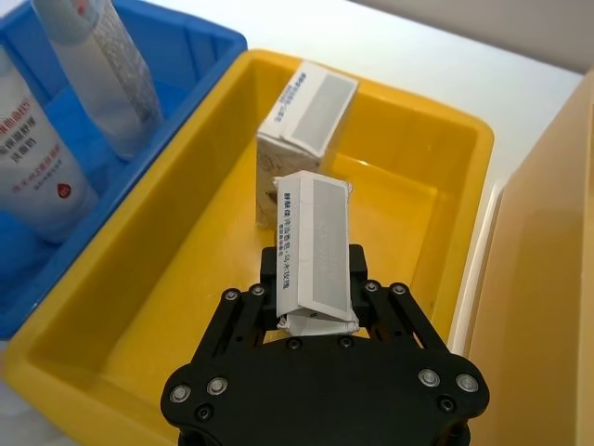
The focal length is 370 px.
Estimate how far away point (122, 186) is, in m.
0.201
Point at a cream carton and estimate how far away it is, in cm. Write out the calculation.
Pixel: (314, 243)
Edge pixels: (277, 255), (348, 250)
Span in the image = √((348 − 277)² + (255 − 250)²) = 71 px
True span ≈ 2.9 cm
Distance = focal length × true span / span in the image = 370 × 2.9 / 71 = 15.1 cm
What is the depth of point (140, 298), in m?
0.230
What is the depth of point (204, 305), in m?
0.237
